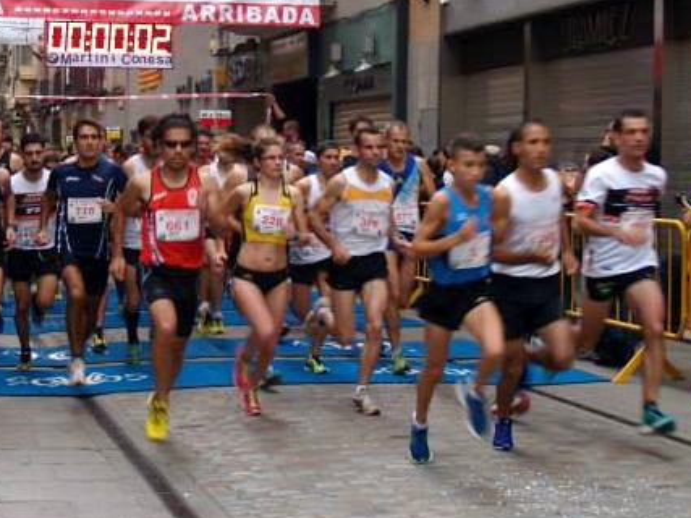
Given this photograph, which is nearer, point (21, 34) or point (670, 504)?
point (670, 504)

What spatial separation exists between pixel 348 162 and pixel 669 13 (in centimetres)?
386

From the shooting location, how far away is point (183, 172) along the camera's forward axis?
9448 mm

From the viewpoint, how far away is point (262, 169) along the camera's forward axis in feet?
33.3

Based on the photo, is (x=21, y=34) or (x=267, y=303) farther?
(x=21, y=34)

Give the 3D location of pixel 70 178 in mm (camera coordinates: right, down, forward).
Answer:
(-2226, -647, 11906)

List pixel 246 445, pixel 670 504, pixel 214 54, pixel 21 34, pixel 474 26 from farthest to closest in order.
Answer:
1. pixel 214 54
2. pixel 21 34
3. pixel 474 26
4. pixel 246 445
5. pixel 670 504

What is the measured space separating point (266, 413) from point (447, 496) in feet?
8.54

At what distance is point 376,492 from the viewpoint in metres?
7.58

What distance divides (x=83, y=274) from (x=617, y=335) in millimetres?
4403

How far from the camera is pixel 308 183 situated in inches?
444

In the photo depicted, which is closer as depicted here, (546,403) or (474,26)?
(546,403)

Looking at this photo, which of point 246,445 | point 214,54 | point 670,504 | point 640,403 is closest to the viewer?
point 670,504

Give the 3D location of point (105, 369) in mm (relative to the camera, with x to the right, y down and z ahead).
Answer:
(-1951, 905, 12042)

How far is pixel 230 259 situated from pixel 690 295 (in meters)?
4.29

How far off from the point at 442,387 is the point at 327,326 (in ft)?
3.67

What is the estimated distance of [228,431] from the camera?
9291mm

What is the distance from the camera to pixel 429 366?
327 inches

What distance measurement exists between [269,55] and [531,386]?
18.0 m

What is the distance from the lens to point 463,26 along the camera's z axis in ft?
66.2

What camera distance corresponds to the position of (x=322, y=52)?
25.5m

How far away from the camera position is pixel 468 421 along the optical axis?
8.68 meters

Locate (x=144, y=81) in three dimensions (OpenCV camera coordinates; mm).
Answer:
(-5152, -4554, 37843)
